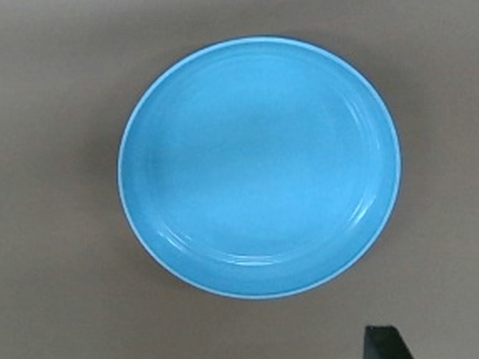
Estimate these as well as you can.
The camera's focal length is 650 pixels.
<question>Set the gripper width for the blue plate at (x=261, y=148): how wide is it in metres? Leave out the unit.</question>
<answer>0.197</answer>
